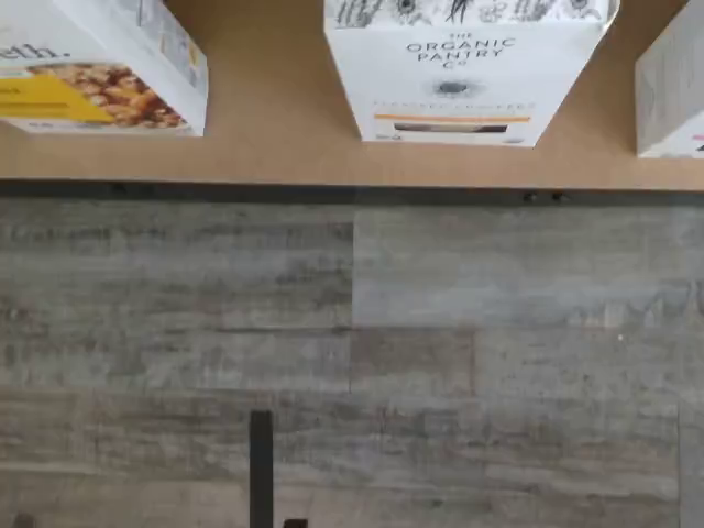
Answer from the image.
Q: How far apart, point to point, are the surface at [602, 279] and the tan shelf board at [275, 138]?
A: approximately 27.0 cm
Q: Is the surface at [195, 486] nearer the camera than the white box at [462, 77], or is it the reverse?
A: the white box at [462, 77]
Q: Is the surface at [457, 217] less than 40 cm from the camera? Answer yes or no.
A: no
